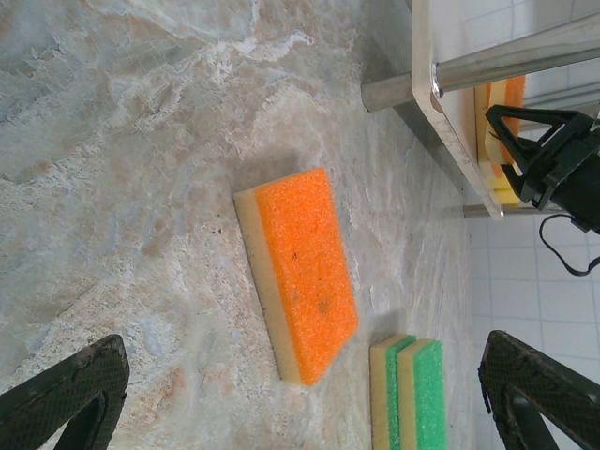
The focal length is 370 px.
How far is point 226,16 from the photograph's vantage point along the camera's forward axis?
19.7 cm

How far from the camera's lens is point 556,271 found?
71.2cm

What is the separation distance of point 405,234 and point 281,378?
25.0 cm

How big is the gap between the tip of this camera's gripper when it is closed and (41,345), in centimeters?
8.7

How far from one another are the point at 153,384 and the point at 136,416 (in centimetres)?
1.2

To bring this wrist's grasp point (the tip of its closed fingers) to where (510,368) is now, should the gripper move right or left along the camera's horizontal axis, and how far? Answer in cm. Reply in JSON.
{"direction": "right", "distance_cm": 4.7}

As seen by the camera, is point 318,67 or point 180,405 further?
point 318,67

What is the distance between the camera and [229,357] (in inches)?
7.24

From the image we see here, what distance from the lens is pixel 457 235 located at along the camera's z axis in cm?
63.7

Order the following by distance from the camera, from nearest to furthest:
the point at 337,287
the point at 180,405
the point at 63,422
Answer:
the point at 63,422, the point at 180,405, the point at 337,287

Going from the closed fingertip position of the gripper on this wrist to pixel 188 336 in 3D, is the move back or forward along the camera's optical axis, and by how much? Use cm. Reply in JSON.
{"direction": "forward", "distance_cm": 6.9}

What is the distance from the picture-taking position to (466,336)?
66.0 centimetres

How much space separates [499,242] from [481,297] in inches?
4.86

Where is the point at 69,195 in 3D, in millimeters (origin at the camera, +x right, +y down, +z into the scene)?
(-80, -11, 127)

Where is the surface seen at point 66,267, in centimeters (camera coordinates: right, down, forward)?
(-8.0, 1.4, 12.5)

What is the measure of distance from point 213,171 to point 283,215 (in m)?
0.042

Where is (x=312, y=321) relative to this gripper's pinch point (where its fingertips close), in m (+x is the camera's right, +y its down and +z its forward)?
(0.007, 0.021, 0.115)

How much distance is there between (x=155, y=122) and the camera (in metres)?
0.157

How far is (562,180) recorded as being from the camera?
328mm

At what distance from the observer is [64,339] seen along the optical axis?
0.403ft

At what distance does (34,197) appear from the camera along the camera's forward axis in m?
0.118

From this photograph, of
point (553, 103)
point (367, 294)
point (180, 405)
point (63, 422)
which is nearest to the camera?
point (63, 422)

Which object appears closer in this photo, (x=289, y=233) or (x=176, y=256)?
(x=176, y=256)

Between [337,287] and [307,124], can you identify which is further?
[307,124]

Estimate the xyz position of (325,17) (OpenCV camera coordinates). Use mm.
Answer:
(21, -167, 290)

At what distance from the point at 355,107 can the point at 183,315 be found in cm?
24.2

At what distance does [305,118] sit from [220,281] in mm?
133
